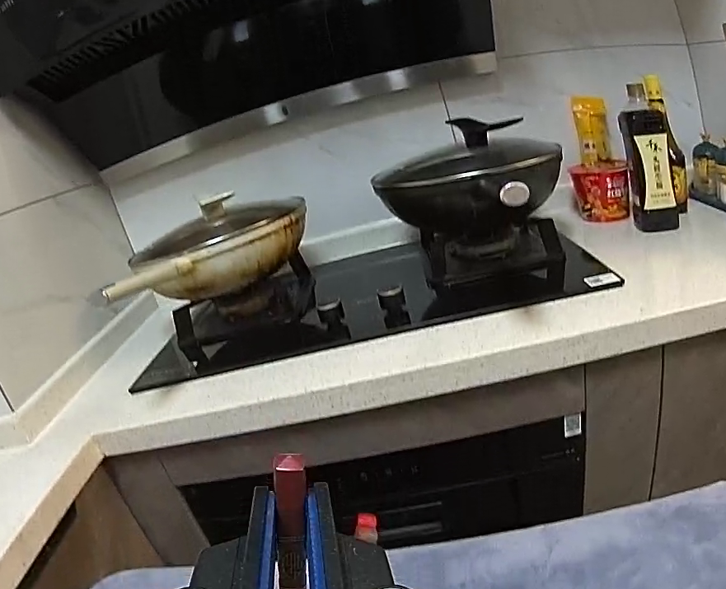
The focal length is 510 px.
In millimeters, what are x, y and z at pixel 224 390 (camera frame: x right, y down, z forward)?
(-186, 128, 663)

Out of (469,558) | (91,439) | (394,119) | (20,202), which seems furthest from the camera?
(394,119)

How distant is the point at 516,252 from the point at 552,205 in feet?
1.141

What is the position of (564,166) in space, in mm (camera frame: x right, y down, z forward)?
(460, -301, 1080)

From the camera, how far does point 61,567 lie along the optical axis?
48.8 centimetres

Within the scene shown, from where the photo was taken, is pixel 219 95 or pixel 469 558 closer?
pixel 469 558

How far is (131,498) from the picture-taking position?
684 mm

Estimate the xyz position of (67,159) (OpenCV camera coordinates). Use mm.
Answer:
(-623, -319, 951)

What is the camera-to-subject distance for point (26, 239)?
776 mm

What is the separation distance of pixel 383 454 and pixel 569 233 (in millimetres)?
571

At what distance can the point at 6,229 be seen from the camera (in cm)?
72.2

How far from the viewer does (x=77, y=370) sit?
821 mm

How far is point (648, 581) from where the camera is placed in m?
0.298

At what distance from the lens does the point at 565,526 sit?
0.379 m

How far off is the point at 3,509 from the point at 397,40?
101.4 centimetres

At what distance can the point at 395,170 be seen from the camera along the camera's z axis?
82.1 centimetres

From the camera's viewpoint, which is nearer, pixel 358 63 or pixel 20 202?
pixel 20 202

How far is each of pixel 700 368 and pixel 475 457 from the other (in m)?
0.350

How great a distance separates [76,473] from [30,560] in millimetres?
153

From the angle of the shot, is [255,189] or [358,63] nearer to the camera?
[358,63]

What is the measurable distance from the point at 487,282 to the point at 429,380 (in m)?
0.243

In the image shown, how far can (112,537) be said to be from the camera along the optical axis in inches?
24.22

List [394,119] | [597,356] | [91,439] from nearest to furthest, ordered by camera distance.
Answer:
[597,356] → [91,439] → [394,119]
